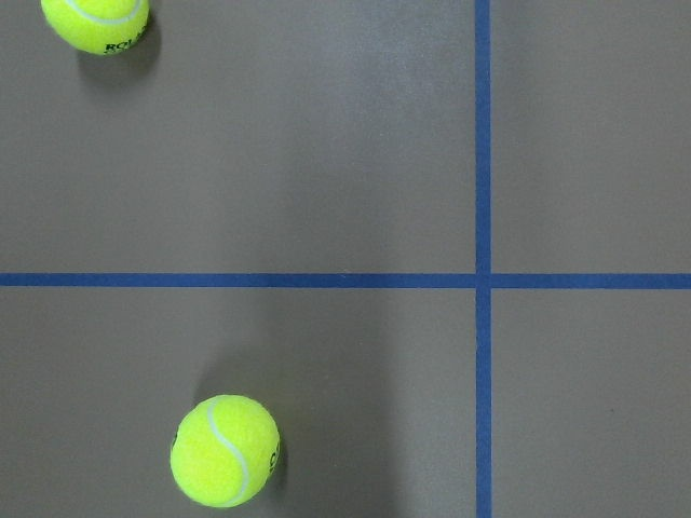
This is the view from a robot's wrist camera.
Looking at this photo, what's the depth of pixel column 425, row 479 (cm)? Leave out the unit.
34.0
Looking at this photo, what's the depth of pixel column 305, row 495 (cm)? Leave out the unit.
35.0
Looking at this photo, what's the depth of pixel column 551, row 164 (cm)? Leave out the unit.
33.4
Looking at this photo, what's the depth of pixel column 260, row 484 (cm)? Leave out the unit.
30.7
